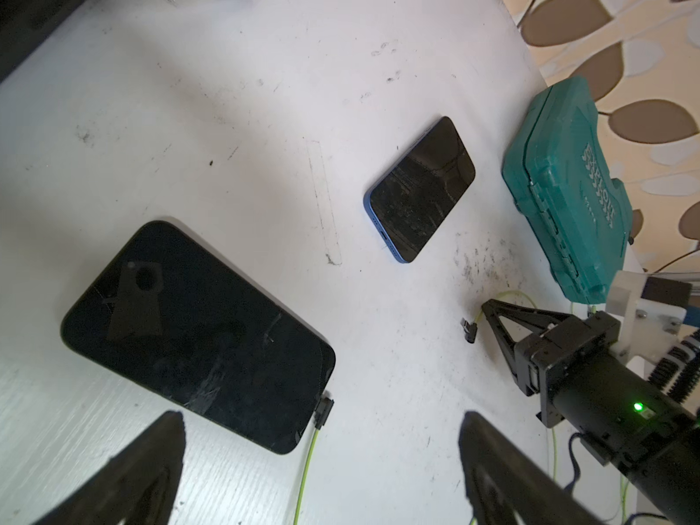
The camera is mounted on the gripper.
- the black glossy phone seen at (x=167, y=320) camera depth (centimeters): 15.8
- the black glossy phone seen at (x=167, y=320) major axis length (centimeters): 14.6
